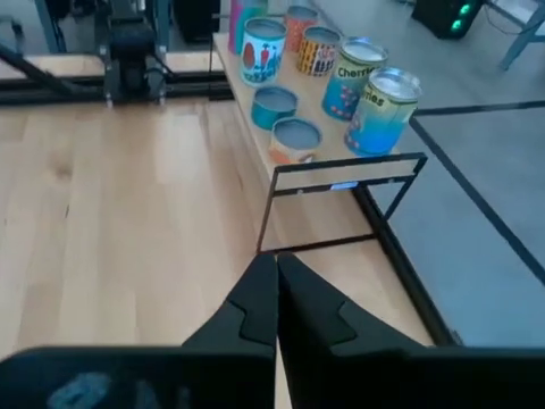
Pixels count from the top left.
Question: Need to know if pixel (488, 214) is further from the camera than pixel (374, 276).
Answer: Yes.

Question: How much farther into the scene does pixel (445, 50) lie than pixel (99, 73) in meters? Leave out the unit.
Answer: 2.521

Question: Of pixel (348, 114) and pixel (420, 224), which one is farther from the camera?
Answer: pixel (420, 224)

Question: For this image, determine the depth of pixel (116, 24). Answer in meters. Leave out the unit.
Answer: 0.664

